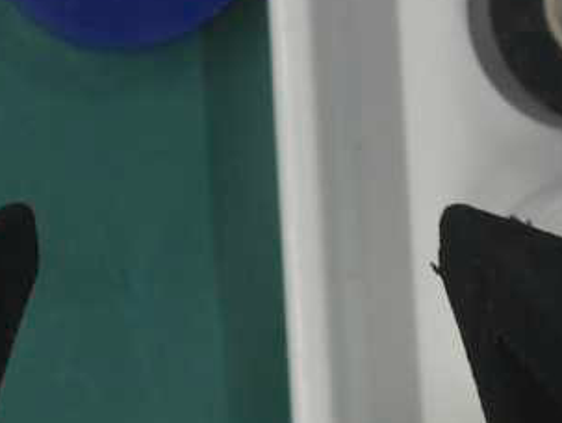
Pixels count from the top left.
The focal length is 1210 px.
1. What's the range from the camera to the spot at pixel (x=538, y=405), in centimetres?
13.0
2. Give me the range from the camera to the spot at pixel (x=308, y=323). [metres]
0.275
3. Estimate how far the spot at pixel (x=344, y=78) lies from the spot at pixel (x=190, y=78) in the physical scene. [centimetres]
4.0
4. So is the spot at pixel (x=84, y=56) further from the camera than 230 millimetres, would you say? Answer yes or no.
yes
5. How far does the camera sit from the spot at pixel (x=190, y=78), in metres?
0.313
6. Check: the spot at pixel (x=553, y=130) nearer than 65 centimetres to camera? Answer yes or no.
yes
